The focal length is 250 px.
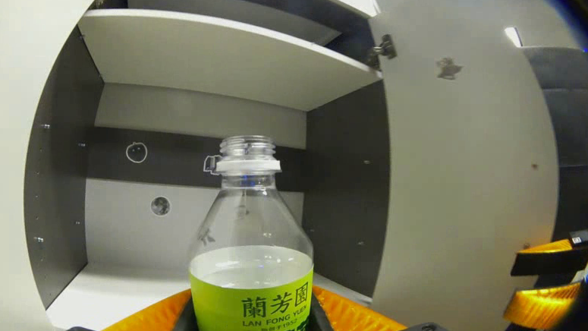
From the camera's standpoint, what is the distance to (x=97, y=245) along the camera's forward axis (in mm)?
348

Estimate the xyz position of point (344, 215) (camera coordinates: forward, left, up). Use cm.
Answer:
(46.1, -10.2, -10.9)

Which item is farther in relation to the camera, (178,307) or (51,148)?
(51,148)

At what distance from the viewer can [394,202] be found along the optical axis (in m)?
0.349

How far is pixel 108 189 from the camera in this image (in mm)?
373

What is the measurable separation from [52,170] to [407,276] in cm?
52.4

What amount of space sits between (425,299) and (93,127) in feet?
2.202

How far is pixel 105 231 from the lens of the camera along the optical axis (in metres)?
0.360

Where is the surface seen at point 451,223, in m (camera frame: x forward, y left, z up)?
(0.259, -0.208, -0.080)

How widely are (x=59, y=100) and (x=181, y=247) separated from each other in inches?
15.43

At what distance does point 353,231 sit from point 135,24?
0.521 meters

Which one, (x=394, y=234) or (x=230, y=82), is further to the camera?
(x=230, y=82)

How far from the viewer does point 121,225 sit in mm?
380

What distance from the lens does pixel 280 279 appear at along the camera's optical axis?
88mm

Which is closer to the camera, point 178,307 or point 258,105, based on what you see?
point 178,307

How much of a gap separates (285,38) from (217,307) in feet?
1.187

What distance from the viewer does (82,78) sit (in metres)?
0.253

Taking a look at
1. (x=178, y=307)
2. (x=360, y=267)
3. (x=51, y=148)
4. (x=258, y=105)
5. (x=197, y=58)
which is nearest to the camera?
(x=178, y=307)

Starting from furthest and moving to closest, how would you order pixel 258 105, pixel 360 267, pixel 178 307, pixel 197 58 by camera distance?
pixel 258 105
pixel 360 267
pixel 197 58
pixel 178 307

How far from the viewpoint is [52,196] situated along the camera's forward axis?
200 millimetres

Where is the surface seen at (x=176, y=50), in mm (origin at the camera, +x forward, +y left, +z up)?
(314, 177, 213)

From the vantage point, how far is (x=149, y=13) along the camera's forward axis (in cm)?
21.5

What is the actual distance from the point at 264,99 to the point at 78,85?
39.7 cm
